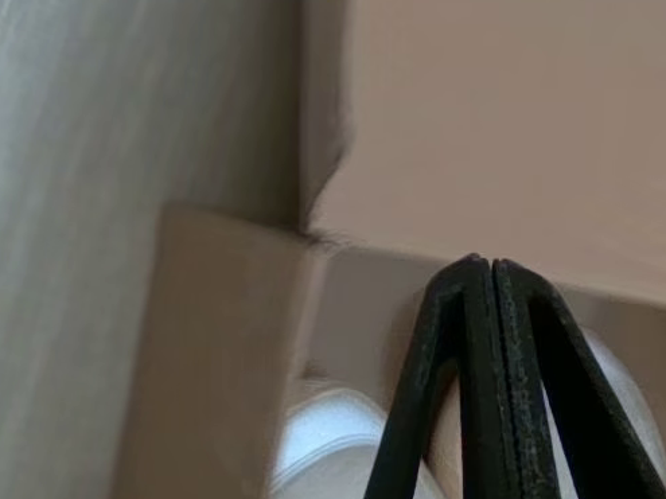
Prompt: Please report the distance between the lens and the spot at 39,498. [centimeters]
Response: 27.4 cm

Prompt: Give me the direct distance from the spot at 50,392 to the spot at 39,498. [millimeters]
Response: 33 mm

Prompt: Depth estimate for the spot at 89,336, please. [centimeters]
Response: 28.1 cm

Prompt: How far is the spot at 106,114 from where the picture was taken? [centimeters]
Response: 28.4 cm

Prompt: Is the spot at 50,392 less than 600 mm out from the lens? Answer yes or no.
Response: Yes

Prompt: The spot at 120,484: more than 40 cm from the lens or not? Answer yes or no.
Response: No

